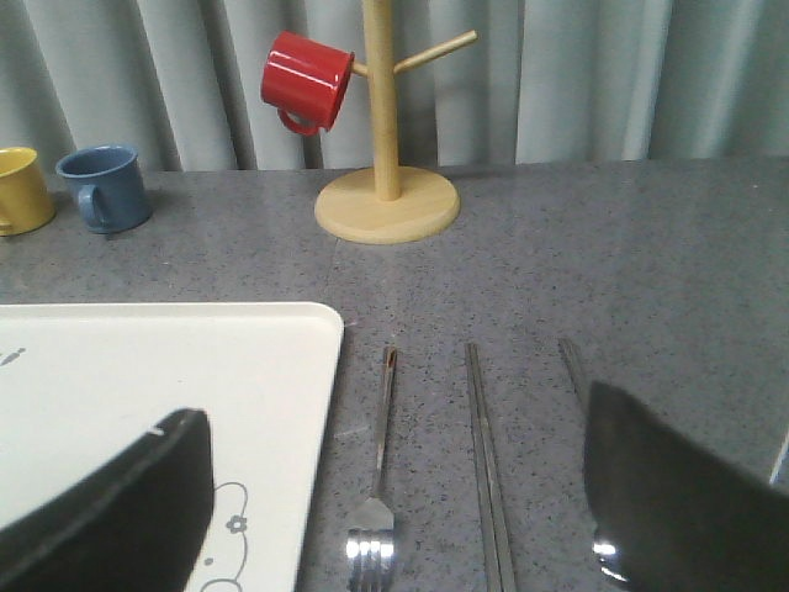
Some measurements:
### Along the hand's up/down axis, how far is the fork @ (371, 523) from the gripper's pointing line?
Should be 16.6 cm down.

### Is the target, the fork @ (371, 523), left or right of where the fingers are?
Left, that's it.

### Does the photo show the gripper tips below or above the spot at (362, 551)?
In the photo, the gripper tips are above the spot at (362, 551).

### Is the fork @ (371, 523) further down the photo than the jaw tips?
Yes.

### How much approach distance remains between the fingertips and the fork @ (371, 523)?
It's 16.4 cm.

